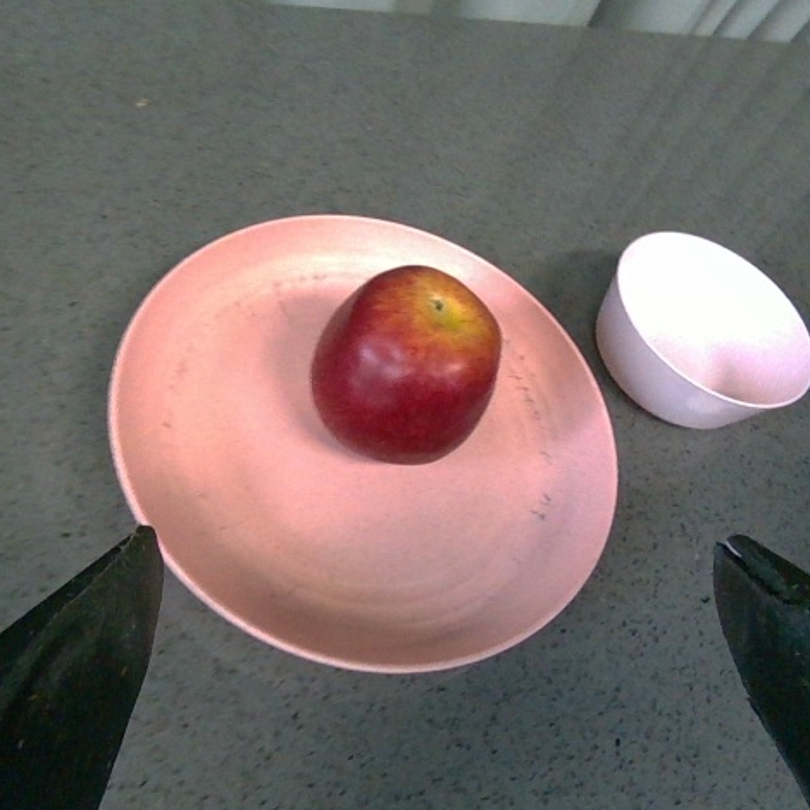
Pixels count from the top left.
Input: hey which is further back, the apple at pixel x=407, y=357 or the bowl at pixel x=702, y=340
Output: The bowl is deeper.
